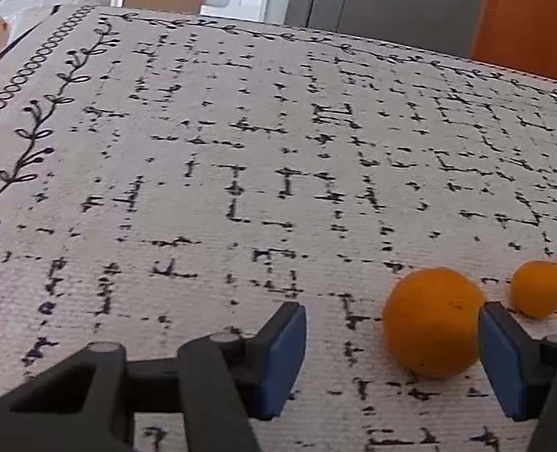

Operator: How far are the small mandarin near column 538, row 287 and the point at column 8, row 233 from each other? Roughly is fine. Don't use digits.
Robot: Two hundred sixteen millimetres
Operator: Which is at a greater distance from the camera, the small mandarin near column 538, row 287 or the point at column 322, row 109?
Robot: The point at column 322, row 109
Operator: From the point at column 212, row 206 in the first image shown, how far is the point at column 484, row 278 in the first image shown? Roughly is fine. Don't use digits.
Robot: One hundred twenty-two millimetres
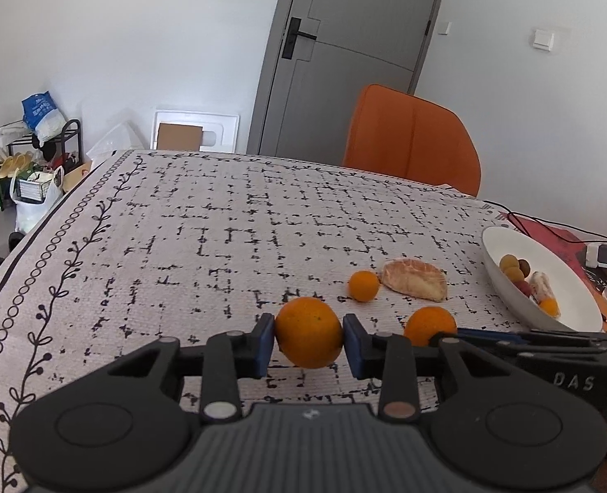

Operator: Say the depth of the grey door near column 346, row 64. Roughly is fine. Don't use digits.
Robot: One thousand four hundred twenty-seven millimetres
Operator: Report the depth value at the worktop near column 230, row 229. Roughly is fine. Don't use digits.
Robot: Two hundred seventy-seven millimetres
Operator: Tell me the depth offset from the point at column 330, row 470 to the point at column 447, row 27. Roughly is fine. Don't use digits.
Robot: One thousand one hundred seventy-three millimetres
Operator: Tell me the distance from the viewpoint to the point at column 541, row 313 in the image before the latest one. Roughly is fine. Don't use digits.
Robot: Two hundred ten millimetres
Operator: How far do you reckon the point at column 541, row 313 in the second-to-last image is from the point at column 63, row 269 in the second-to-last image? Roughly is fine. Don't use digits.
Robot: One hundred ninety-one millimetres
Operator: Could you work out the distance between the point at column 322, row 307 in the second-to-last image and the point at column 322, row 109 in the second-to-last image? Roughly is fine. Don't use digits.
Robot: One hundred sixty-one millimetres
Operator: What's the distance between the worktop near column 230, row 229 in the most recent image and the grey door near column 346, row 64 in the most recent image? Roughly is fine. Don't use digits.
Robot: One thousand five hundred twenty-eight millimetres
